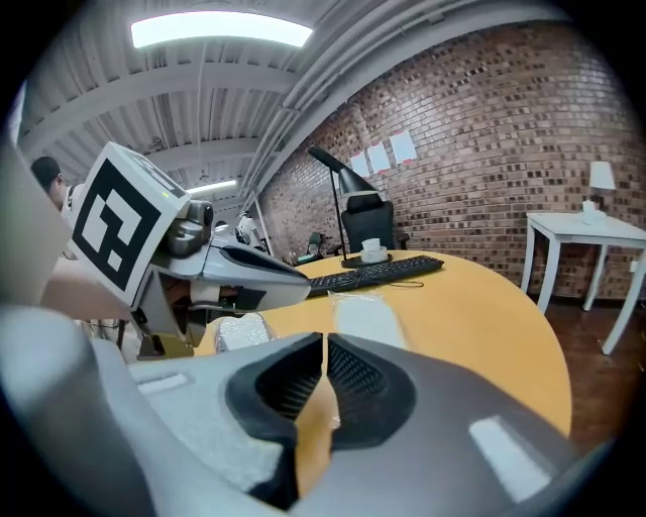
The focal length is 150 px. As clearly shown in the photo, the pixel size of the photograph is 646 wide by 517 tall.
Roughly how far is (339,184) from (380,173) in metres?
1.26

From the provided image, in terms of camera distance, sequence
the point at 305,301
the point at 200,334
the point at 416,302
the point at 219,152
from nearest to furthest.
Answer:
the point at 200,334, the point at 416,302, the point at 305,301, the point at 219,152

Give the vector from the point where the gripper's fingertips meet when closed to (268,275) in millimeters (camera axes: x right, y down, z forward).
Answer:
(-40, -38, 18)

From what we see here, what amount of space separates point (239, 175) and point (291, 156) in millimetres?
2196

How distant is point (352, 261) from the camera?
0.65 metres

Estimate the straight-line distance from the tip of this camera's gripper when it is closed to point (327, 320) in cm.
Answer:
23.6

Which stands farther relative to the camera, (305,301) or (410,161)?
(410,161)

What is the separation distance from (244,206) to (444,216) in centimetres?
545.0

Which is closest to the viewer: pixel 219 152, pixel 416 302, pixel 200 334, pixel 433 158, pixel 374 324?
pixel 200 334

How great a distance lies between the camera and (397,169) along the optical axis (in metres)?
1.34

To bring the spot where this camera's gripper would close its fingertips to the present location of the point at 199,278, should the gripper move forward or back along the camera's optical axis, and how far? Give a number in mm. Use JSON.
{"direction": "back", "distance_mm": 20}

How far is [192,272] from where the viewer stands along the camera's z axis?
8.2cm

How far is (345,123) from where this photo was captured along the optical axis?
1539 millimetres

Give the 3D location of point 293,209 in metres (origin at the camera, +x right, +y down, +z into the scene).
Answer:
(-0.685, -1.042, 3.165)

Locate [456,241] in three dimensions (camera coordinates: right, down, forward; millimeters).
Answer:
(1213, -146, 1139)

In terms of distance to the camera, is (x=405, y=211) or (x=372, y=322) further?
(x=405, y=211)

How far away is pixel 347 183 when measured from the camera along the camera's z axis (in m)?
0.53

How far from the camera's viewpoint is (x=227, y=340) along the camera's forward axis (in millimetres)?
259

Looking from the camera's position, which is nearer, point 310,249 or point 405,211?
point 405,211

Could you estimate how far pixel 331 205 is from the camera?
7.406 feet

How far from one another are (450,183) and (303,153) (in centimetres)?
227.5

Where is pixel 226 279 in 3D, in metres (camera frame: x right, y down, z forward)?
(-0.070, 0.015, 0.097)

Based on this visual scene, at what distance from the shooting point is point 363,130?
4.655ft

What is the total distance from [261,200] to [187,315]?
5190 millimetres

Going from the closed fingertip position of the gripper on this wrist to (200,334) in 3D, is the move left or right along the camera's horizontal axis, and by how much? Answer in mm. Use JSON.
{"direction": "left", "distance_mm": 105}

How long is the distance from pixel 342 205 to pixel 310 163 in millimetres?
979

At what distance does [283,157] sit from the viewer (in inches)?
109.63
